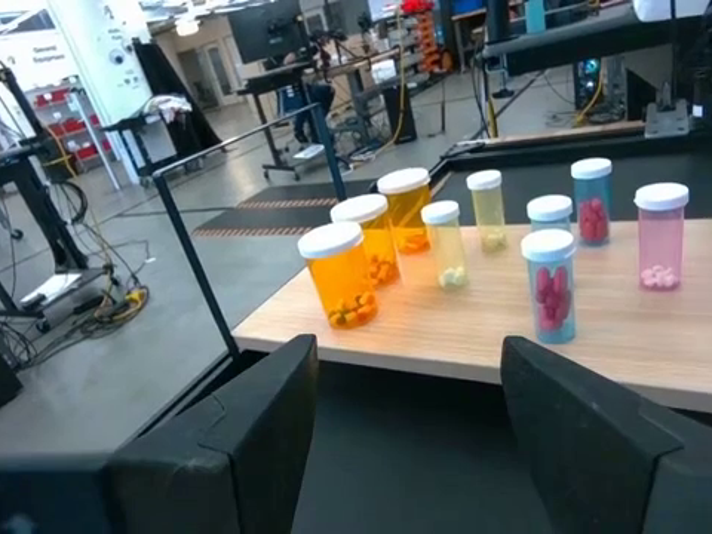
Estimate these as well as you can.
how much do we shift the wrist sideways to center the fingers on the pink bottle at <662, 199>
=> 15.5 cm right
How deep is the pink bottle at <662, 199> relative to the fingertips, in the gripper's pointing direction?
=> about 16.9 cm
